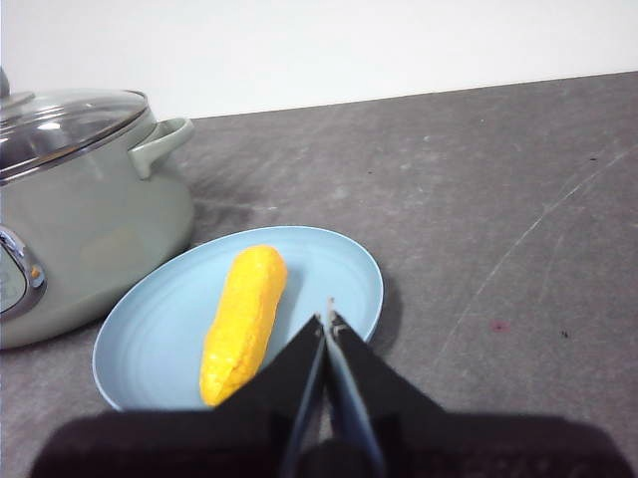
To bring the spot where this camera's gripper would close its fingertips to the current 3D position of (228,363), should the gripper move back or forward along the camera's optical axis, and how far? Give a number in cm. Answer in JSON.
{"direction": "forward", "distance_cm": 12.3}

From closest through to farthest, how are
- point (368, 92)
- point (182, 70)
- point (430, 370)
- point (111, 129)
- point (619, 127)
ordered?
point (430, 370) < point (111, 129) < point (619, 127) < point (368, 92) < point (182, 70)

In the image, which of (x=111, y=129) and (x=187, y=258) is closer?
(x=111, y=129)

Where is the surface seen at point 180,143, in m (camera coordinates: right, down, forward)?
(-0.114, -0.073, 0.353)

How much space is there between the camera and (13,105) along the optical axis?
1.140ft

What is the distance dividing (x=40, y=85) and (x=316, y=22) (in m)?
0.590

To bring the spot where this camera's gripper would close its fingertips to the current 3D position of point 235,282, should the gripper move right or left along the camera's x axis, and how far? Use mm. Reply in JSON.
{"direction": "left", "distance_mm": 63}

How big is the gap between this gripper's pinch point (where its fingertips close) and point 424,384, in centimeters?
14.7

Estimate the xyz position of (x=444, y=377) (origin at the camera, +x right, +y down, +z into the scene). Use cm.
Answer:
(6.7, 8.1, 25.8)

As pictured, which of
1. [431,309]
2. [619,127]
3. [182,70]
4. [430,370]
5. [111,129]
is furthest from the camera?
[182,70]

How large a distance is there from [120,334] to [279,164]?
0.318m

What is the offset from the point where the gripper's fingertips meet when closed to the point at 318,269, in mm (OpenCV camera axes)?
(-7, 0, 228)

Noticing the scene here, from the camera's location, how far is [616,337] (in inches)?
10.21

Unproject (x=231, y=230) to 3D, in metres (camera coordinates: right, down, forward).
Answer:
(-0.097, -0.007, 0.456)

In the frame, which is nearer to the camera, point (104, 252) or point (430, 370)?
point (430, 370)

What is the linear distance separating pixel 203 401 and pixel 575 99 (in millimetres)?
567

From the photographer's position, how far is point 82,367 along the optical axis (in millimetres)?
321

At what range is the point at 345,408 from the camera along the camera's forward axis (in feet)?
0.311

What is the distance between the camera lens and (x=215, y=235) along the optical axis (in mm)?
452

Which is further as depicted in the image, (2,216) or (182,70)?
(182,70)

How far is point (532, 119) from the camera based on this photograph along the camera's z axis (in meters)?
0.545

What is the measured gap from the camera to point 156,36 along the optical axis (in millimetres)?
785

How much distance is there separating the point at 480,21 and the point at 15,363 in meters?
0.682

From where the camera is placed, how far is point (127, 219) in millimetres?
338

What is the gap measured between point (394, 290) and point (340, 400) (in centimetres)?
23.6

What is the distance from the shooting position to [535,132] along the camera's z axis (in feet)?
1.682

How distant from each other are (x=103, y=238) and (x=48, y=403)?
4.53 inches
